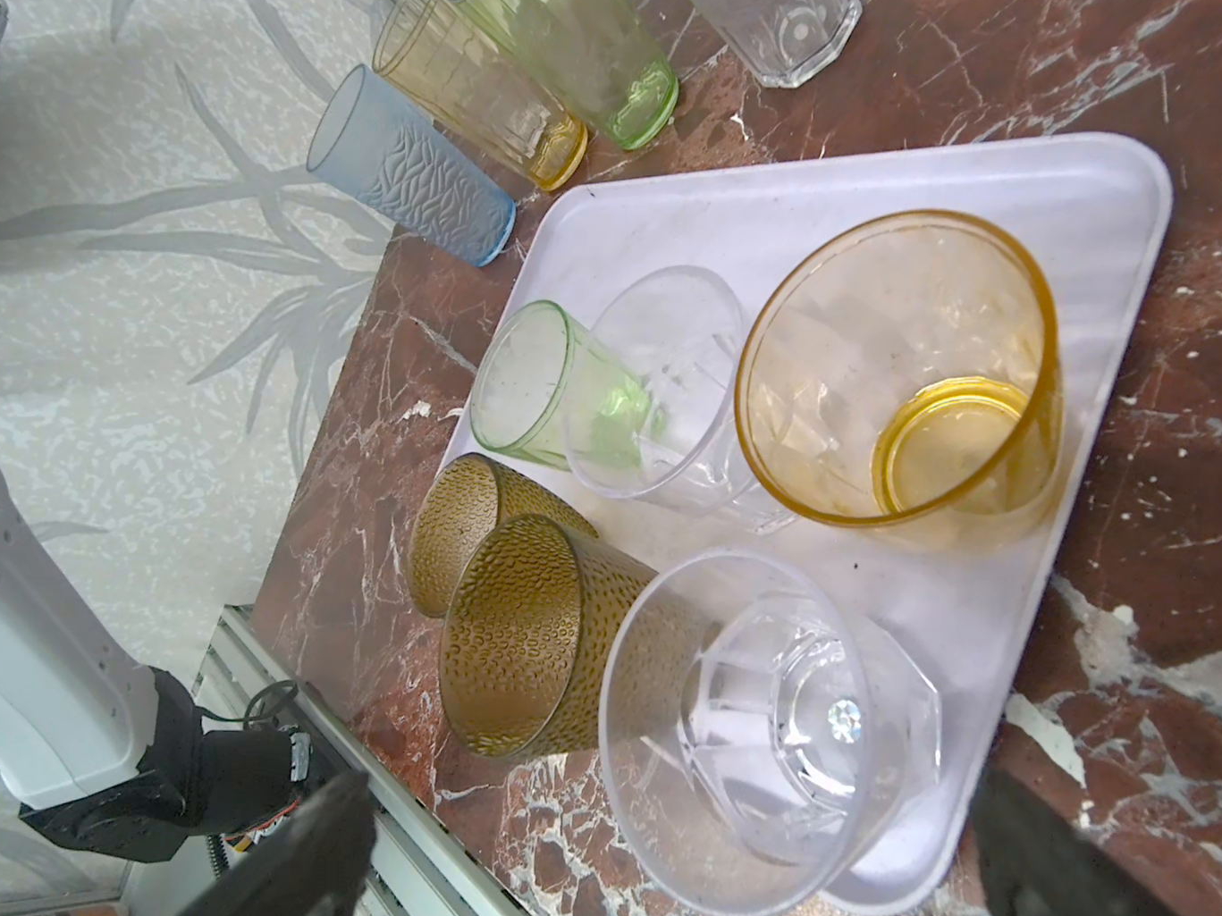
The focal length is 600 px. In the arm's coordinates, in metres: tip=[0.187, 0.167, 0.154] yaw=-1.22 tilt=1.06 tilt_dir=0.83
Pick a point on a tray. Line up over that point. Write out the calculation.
Tray: at (1079, 190)
Spot straight below the gripper: (948, 777)
Offset right in the image ≈ 0.079 m
Offset up in the image ≈ 0.186 m
Image right, in the arm's axes = (cos(yaw), sin(yaw)) = (cos(-1.22), sin(-1.22)) = (0.344, -0.939)
Image up, in the arm's axes = (-sin(yaw), cos(yaw)) = (0.939, 0.344)
Move = offset right × image right + offset up × image up = 0.079 × (0.344, -0.939) + 0.186 × (0.939, 0.344) = (0.202, -0.010) m
Target = tip + move = (0.187, 0.167) + (0.202, -0.010) = (0.389, 0.157) m
Distance to move = √(0.202² + (-0.010)²) = 0.202 m
Lined up before the move (within 0.02 m)? 0.202 ≥ 0.02, so no
